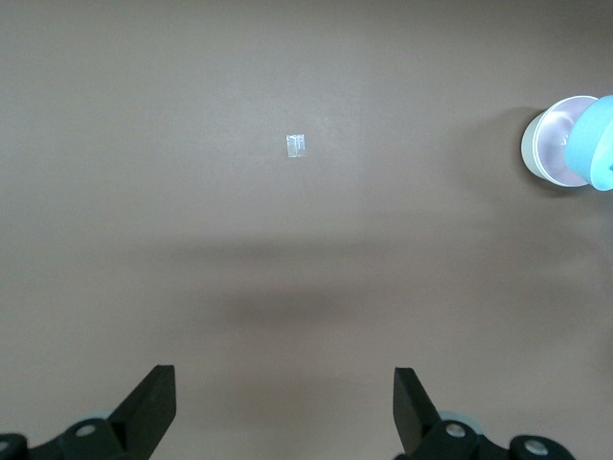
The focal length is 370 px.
> Which sits in front relative to the camera, the surface at <492, 301> or the surface at <217, 40>? Reply in plain English.
Looks like the surface at <217, 40>.
> How far does the camera sit from the surface at <307, 348>? Reply in plain English.
0.562 m, roughly.
> depth from camera for the surface at <251, 82>
Reply in plain English.
0.492 m from the camera.
